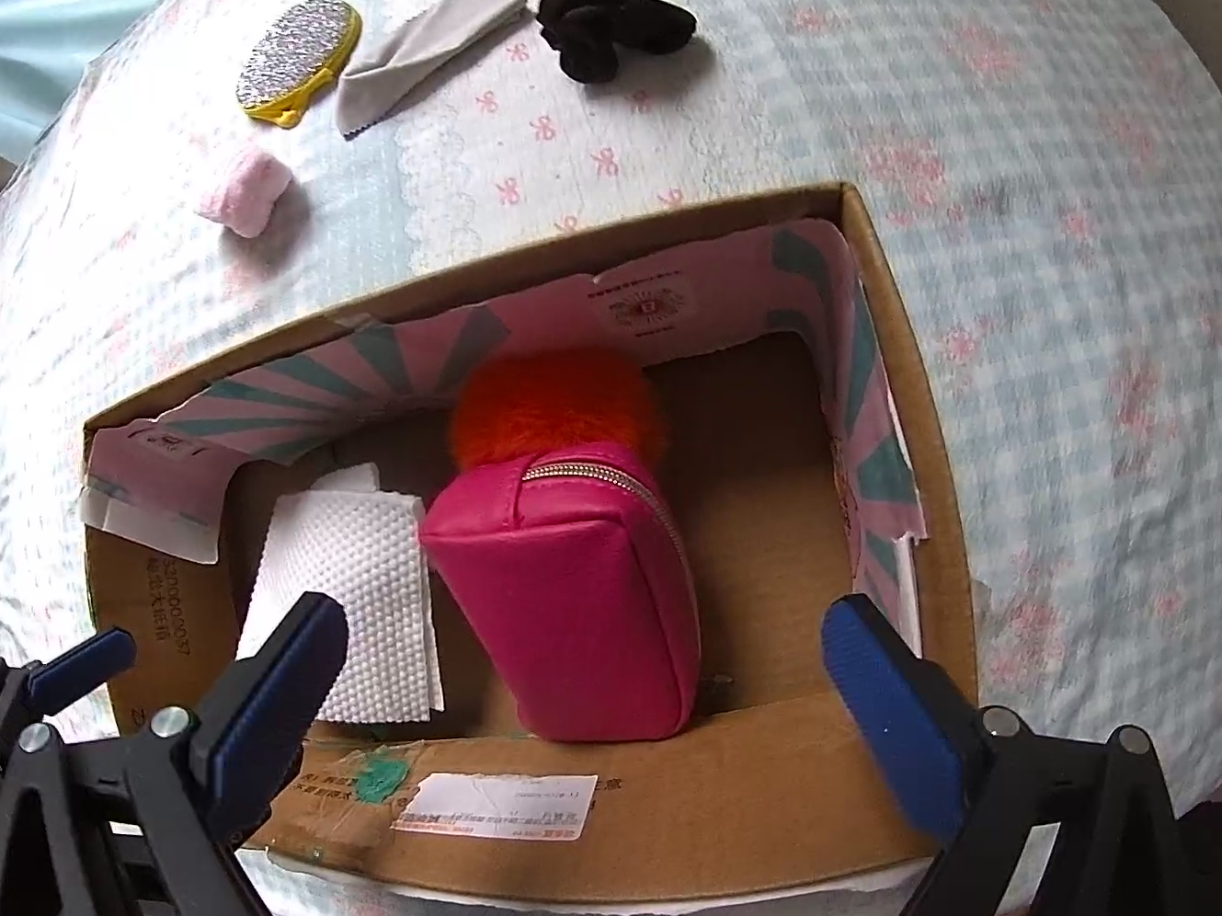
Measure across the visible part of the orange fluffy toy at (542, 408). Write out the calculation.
Physical span ≈ 6.7 cm
Edge pixels: (452, 412), (658, 405)
Span in pixels = √((658 - 452)² + (412 - 405)²) = 206 px
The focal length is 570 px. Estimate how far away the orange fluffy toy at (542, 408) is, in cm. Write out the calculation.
Depth = focal length · physical span / span in pixels = 570 · 6.7 / 206 = 18.5 cm
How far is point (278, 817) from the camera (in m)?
0.150
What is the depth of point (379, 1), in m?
0.282
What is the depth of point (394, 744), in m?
0.208
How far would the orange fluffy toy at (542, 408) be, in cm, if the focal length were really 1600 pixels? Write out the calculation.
Depth = focal length · physical span / span in pixels = 1600 · 6.7 / 206 = 52.0 cm
